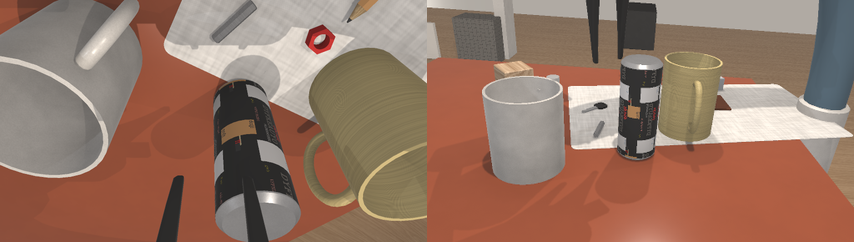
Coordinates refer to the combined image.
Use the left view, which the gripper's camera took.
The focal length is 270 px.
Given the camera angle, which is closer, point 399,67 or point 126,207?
point 399,67

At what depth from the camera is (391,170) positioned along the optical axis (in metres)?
0.229

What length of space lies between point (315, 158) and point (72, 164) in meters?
0.261

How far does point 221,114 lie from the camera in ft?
0.725

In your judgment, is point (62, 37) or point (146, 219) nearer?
point (62, 37)

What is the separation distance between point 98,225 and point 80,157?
0.899ft

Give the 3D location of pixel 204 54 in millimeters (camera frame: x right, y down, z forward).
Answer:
(-8, -59, 237)

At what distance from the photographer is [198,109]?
275mm

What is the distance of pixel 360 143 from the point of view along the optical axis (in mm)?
178

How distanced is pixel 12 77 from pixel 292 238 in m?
0.434

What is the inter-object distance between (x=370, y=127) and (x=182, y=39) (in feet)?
0.518

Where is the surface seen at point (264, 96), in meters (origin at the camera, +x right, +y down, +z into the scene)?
(0.046, -0.023, 0.243)

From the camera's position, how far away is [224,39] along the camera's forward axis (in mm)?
229

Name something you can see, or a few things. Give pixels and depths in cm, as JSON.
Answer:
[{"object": "can", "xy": [252, 157], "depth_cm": 17.1}, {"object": "nut", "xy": [322, 45], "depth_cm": 22.8}, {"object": "mug", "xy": [49, 109], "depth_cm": 22.0}]

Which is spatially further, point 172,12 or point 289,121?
point 289,121

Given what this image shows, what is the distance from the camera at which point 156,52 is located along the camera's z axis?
0.773 ft

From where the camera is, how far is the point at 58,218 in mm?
398

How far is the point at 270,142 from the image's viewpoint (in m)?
0.187
